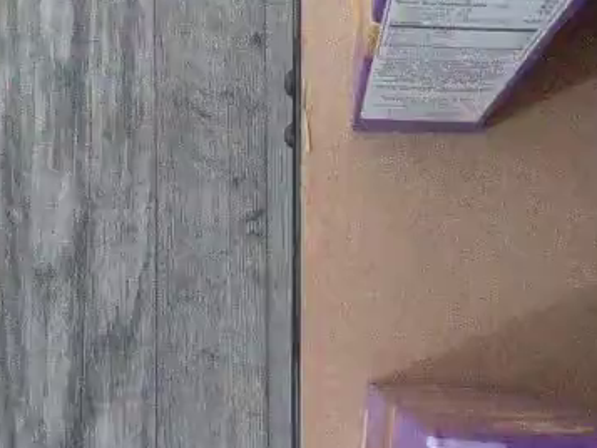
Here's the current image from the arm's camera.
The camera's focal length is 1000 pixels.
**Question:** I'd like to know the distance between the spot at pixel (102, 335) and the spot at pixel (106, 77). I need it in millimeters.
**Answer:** 111 mm

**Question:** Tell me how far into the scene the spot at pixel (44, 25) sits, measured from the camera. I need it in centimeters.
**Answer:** 45.5 cm

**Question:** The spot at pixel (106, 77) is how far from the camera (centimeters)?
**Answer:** 45.1 cm

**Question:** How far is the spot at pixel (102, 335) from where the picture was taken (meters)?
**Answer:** 0.440 m

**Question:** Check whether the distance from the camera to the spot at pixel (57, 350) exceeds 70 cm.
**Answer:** nope

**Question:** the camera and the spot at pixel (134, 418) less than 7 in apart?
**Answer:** nope

